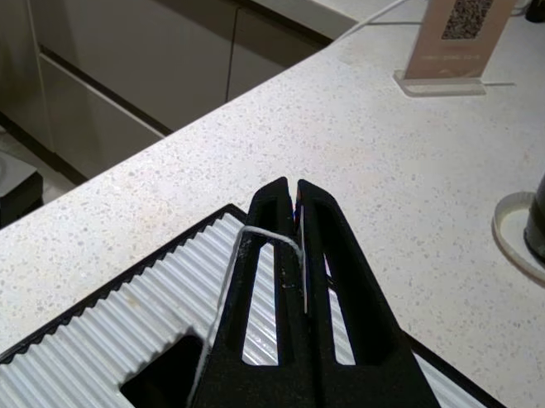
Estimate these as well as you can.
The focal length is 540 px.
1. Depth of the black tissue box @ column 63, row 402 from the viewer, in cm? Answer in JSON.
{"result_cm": 14.3}
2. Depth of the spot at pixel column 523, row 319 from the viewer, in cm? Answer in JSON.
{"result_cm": 39.4}
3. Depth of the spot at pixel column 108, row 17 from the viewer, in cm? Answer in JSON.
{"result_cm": 105.6}
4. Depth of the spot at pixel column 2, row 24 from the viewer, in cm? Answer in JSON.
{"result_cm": 133.8}
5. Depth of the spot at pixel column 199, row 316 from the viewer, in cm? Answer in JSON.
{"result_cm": 17.3}
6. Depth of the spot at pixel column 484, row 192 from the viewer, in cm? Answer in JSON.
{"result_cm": 49.2}
